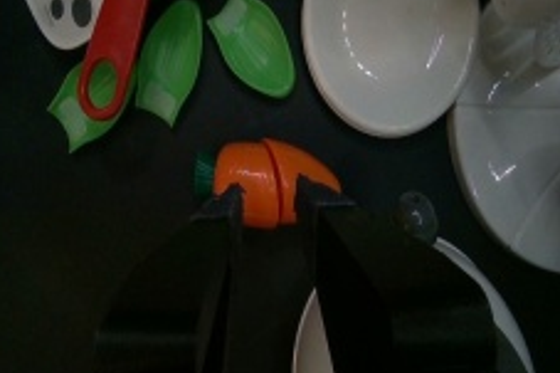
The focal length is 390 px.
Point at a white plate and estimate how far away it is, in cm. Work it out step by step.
Location: (391, 13)
Endpoints: (302, 19), (477, 19)
Apparent size = 477 − 302 = 175 px
Physical size ≈ 9.5 cm
Distance = focal length × physical size ÷ apparent size = 390 × 9.5 ÷ 175 = 21.2 cm
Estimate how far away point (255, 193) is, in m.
0.201
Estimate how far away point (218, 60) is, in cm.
23.7
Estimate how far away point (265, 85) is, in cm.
22.7
